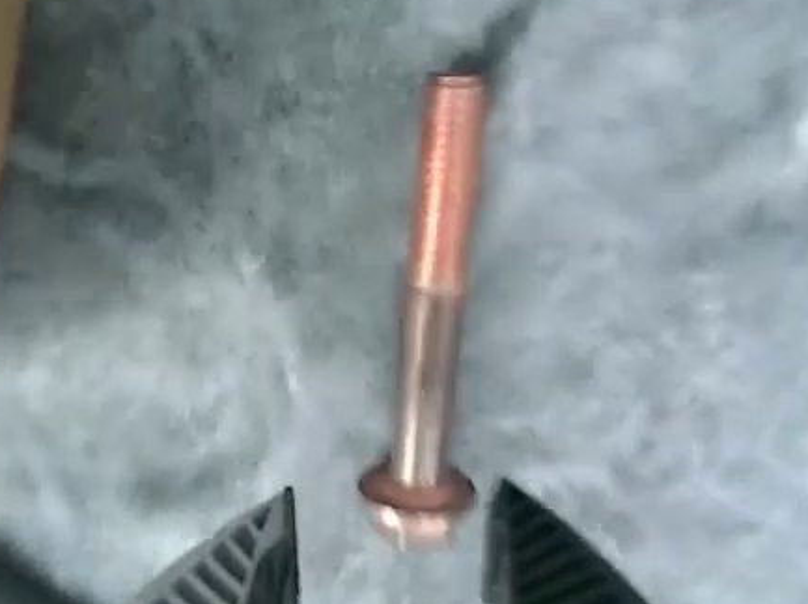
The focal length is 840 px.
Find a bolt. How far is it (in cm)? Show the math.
Pixel: (430, 308)
Edges: (415, 543), (430, 81)
Size in the image = √((430 - 415)² + (543 - 81)²) = 462 px
Real size ≈ 7.5 cm
Distance = focal length · real size / size in the image = 840 · 7.5 / 462 = 13.6 cm
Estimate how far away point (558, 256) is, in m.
0.135
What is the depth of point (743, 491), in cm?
16.3
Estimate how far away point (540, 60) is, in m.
0.119
